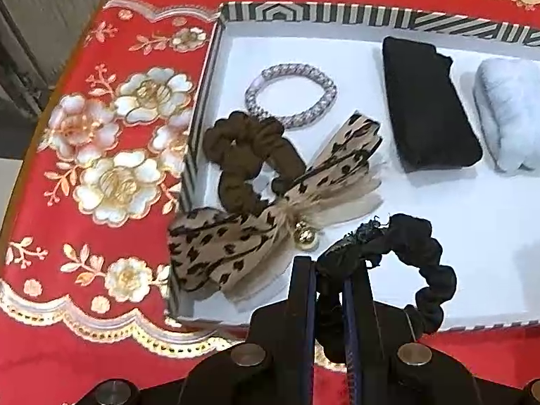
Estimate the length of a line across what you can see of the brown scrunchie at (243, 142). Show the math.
True span ≈ 4.6 cm
Edges: (220, 178), (286, 140)
Span in the image = √((286 − 220)² + (178 − 140)²) = 76 px
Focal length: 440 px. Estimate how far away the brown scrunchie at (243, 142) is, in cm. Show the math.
Distance from the camera = focal length × true span / span in the image = 440 × 4.6 / 76 = 26.6 cm
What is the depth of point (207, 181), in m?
0.274
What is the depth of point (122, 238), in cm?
25.5
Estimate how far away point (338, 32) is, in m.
0.331
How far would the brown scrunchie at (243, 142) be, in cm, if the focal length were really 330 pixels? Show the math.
Distance from the camera = focal length × true span / span in the image = 330 × 4.6 / 76 = 20.0 cm
